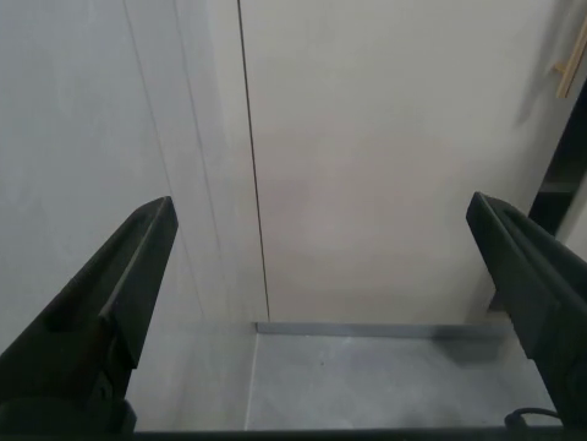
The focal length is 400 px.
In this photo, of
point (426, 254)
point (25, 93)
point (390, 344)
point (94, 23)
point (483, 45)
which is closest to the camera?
point (25, 93)

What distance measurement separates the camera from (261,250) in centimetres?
61.1

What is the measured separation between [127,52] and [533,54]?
42.5 cm

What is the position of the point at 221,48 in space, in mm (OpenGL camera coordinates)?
(-78, 186, -431)

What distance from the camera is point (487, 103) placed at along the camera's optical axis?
18.57 inches

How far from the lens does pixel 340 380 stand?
757 mm

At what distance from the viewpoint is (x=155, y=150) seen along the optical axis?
27.4cm

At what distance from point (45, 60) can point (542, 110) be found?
515mm

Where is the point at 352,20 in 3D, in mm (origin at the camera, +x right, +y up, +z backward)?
(62, 209, -415)

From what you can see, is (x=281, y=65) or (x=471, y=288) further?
(x=471, y=288)

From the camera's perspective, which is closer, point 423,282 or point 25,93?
point 25,93

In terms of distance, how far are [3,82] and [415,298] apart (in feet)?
2.127

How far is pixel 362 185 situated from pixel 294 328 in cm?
39.5

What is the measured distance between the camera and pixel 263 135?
49.6 cm

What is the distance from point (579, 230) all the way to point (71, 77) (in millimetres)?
668

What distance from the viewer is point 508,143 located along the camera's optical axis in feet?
1.648

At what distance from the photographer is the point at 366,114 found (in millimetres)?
480

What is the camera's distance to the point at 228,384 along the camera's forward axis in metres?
0.539

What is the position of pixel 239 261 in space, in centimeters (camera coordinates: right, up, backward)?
(-8.0, -6.0, -58.3)

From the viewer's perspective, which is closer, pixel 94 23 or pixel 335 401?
pixel 94 23

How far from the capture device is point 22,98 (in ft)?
0.493

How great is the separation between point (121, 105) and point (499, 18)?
39.5 centimetres

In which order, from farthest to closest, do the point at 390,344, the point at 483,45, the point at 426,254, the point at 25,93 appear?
the point at 390,344
the point at 426,254
the point at 483,45
the point at 25,93
